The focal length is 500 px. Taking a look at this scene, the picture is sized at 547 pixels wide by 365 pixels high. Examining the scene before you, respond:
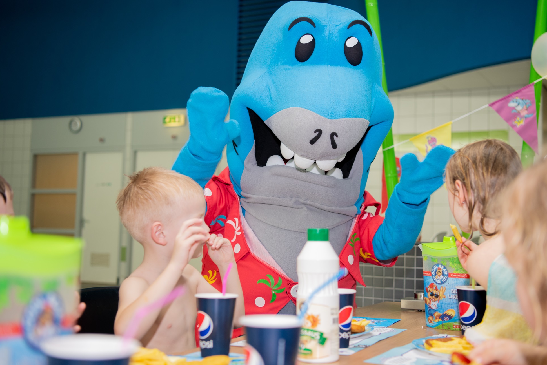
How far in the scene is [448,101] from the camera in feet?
14.6

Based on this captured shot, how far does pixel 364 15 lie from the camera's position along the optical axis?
427 centimetres

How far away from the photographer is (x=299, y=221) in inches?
56.3

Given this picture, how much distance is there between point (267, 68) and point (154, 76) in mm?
3897

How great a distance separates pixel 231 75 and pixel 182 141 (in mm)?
798

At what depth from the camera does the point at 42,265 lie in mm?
454

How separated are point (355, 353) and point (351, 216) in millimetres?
662

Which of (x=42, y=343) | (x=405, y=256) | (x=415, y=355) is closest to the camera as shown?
(x=42, y=343)

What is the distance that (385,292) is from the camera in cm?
185

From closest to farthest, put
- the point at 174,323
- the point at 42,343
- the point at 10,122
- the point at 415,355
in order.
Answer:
the point at 42,343
the point at 415,355
the point at 174,323
the point at 10,122

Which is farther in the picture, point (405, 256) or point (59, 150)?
point (59, 150)

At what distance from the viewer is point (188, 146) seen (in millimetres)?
1404

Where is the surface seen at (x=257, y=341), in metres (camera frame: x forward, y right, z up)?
(0.61, -0.02, -0.19)

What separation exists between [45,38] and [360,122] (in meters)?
5.36

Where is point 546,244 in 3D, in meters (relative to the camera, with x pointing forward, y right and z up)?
(0.57, 0.31, -0.07)

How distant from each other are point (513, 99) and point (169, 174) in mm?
1935

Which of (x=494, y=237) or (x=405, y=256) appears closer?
(x=494, y=237)

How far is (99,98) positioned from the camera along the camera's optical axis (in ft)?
17.6

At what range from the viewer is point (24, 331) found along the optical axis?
0.46 m

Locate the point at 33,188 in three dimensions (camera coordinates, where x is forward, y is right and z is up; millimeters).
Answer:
(5618, -2645, -68)

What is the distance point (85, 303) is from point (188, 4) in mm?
4285

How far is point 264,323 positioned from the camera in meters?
0.62

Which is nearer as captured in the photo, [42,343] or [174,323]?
[42,343]
